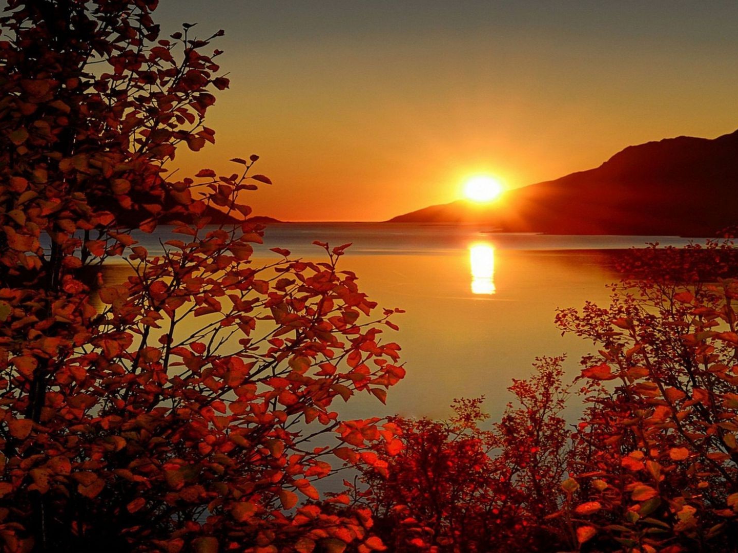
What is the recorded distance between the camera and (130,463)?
534 cm

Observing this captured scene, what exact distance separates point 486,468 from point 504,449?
9.08 m

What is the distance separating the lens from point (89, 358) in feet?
20.5

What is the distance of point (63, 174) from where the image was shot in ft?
20.9

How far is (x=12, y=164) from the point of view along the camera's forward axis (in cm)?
591

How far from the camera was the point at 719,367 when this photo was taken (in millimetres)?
4898

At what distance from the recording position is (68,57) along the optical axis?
6.18 meters

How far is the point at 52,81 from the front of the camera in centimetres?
550

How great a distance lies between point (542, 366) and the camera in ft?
166

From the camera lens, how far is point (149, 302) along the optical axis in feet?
20.8

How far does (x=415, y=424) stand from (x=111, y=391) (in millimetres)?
39566

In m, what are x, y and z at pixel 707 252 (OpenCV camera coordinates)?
(13.86, -1.00, 28.60)

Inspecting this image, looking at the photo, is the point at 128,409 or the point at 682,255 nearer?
the point at 128,409

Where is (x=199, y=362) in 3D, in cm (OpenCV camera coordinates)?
(-127, 65, 551)

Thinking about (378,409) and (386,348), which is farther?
(378,409)

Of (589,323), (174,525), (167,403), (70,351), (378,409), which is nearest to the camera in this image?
(70,351)

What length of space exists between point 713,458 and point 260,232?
14.0 ft

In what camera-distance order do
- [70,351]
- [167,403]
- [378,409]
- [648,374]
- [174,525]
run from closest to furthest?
1. [648,374]
2. [70,351]
3. [174,525]
4. [167,403]
5. [378,409]

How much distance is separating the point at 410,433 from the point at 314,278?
1215 inches

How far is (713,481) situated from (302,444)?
34.6 meters

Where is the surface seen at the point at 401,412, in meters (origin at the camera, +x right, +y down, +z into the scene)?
(2.72, 11.44, 60.33)

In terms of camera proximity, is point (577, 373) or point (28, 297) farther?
point (577, 373)

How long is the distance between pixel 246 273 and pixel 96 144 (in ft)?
5.86
